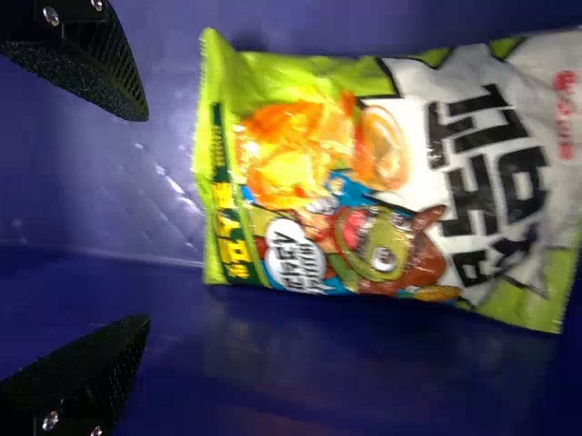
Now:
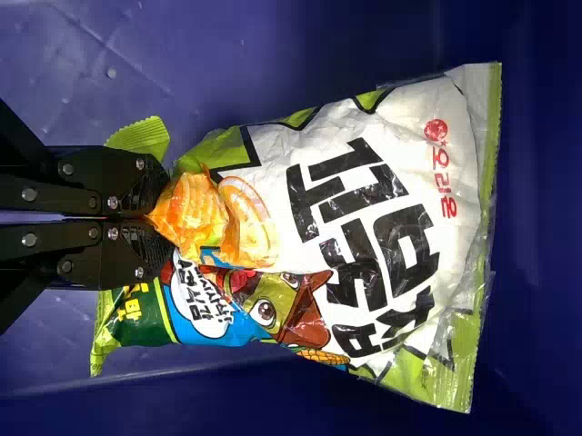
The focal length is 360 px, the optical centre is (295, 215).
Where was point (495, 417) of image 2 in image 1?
[564, 384]
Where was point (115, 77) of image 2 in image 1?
out of view
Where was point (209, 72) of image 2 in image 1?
out of view
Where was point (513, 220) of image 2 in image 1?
out of view
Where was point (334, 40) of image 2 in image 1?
out of view
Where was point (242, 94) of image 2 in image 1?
out of view
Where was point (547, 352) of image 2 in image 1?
out of view
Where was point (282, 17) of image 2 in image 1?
out of view
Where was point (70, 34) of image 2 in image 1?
out of view
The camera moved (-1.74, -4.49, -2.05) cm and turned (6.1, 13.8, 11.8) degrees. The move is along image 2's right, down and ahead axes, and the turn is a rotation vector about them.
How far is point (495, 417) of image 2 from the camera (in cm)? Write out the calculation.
Same point in image 1: (564, 384)
Lens distortion: small
Corrected for the turn = (564, 384) rotated by (-6.1, -13.8, -11.8) degrees = (484, 359)
Parallax in y = 359 - 417 = -58 px
Pixels from centre = 359 - 215 = 144 px
Depth = (focal length * move down - pixels from centre * move ahead) / parallax = (360 * (-4.49) - 144 * (-2.05)) / (-58) = (-1616.4 - (-295.2)) / (-58) = -1321.2 / (-58) = 22.8 cm
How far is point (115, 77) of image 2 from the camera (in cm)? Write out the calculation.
Same point in image 1: out of view, so can't triangulate
Depth: about 24.3 cm
